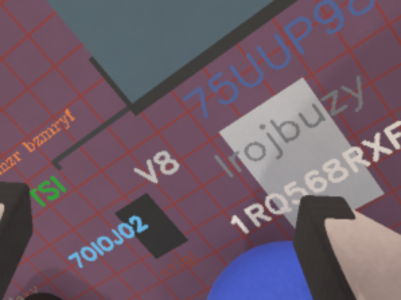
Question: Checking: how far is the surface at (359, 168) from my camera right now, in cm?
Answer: 15.0 centimeters

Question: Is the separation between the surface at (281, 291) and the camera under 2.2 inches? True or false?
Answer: false

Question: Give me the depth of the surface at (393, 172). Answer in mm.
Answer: 150 millimeters

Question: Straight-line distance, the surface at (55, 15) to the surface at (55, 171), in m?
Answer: 0.050 meters

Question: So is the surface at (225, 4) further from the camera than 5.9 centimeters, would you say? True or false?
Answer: true

